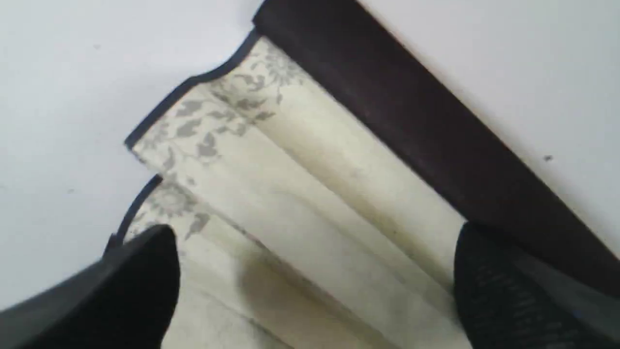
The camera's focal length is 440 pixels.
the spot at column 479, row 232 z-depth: 11 cm
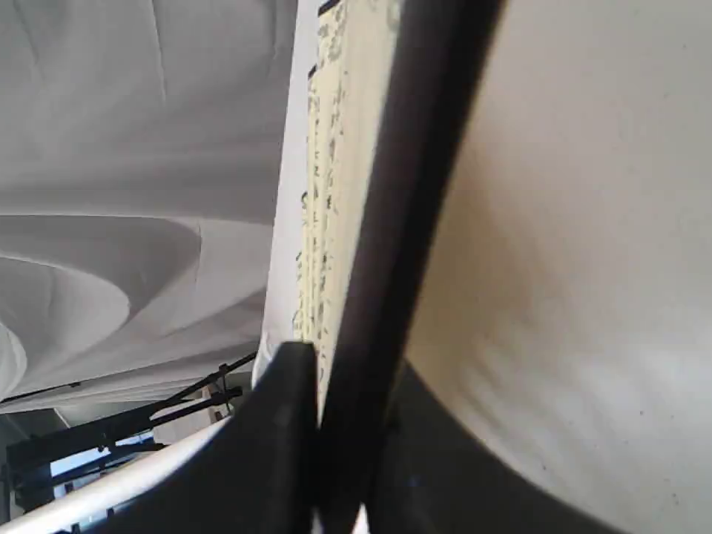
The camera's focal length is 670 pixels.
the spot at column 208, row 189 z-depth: 188 cm
